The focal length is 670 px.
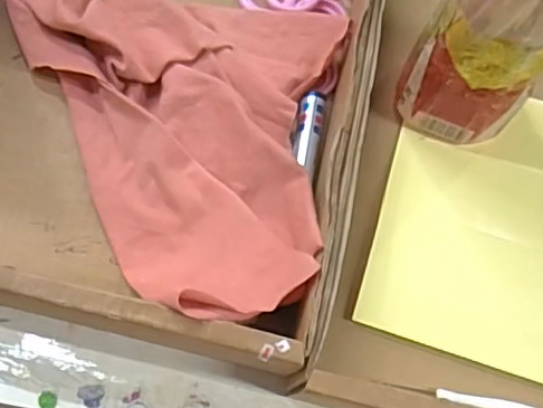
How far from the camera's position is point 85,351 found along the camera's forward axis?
361 millimetres

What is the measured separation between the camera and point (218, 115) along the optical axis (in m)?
0.393

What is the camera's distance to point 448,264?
401mm

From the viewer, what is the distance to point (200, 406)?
1.178 feet

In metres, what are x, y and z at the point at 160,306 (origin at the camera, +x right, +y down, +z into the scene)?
(-0.055, 0.050, 0.319)

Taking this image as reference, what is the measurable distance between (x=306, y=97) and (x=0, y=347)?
0.233 metres

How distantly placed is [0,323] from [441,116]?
11.02 inches

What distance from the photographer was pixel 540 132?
0.440 m

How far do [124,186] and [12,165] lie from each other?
0.235 feet

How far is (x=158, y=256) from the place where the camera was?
37.5 centimetres

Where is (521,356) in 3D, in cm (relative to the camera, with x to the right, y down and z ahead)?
(13.3, 8.4, 38.7)

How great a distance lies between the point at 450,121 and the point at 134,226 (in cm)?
19.1

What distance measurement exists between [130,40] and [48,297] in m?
0.174

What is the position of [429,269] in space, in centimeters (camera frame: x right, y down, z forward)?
(8.7, 3.8, 39.8)

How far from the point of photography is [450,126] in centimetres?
41.5

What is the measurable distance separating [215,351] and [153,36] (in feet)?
0.657

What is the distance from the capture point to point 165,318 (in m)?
0.317

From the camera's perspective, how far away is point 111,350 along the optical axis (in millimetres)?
365
